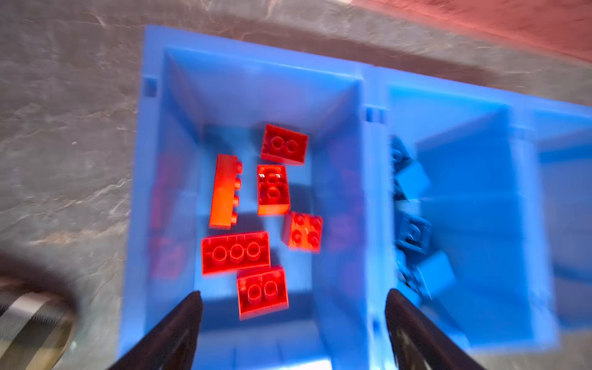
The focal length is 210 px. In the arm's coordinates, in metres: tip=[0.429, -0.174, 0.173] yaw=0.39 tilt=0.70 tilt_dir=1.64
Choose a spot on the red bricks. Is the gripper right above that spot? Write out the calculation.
Red bricks: pixel (235, 252)
Where the gripper would land: (263, 259)
Error right in the picture ~ -0.028 m
Error up in the picture ~ 0.006 m
Picture right, in the arm's axes = (cos(yaw), sin(yaw)) = (cos(0.39), sin(0.39)) = (0.925, 0.380)
Picture up, in the arm's axes = (-sin(yaw), cos(yaw)) = (-0.380, 0.925)
Move = error right * picture right + error up * picture up = -0.028 * (0.925, 0.380) + 0.006 * (-0.380, 0.925) = (-0.028, -0.005) m
New position = tip + move = (0.429, -0.174) + (-0.028, -0.005) = (0.401, -0.179) m
Length of the move = sqrt((-0.028)**2 + (-0.005)**2) = 0.028 m
Lined up (within 0.02 m)? 0.028 >= 0.02, so no
